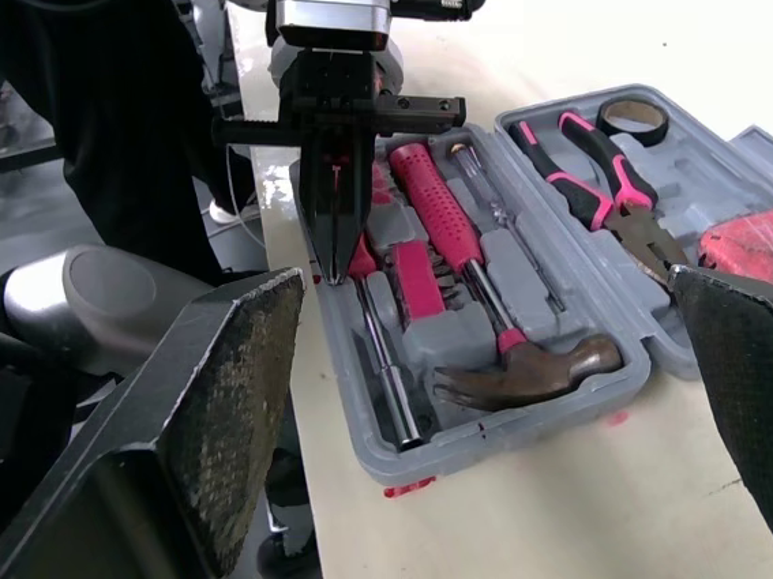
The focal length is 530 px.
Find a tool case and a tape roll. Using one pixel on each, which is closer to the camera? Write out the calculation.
Tool case: at (710, 180), depth ≈ 29.5 cm
Tape roll: at (634, 116), depth ≈ 33.9 cm
Comparison: 29.5 < 33.9
Closer: tool case
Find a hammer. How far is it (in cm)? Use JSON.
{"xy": [535, 375], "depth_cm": 21.1}
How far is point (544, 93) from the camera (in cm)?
38.2
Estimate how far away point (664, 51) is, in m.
0.425
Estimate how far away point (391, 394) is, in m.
0.212
